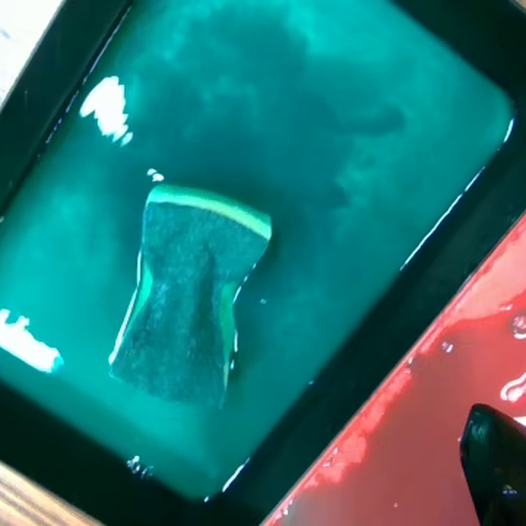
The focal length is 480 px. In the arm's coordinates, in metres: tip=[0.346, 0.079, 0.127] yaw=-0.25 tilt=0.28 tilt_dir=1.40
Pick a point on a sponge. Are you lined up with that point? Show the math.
Sponge: pixel (205, 233)
Where the gripper would land: (231, 291)
Gap right in the picture ≈ -0.012 m
Gap up in the picture ≈ 0.027 m
Picture right, in the arm's axes = (cos(yaw), sin(yaw)) = (cos(-0.25), sin(-0.25)) = (0.969, -0.247)
Picture up, in the arm's axes = (-sin(yaw), cos(yaw)) = (0.247, 0.969)
Move = gap right · picture right + gap up · picture up = -0.012 · (0.969, -0.247) + 0.027 · (0.247, 0.969) = (-0.005, 0.029) m
New position = tip + move = (0.346, 0.079) + (-0.005, 0.029) = (0.341, 0.108) m
Distance to move = √((-0.005)² + 0.029²) = 0.029 m
Lined up (within 0.02 m)? 0.029 ≥ 0.02, so no
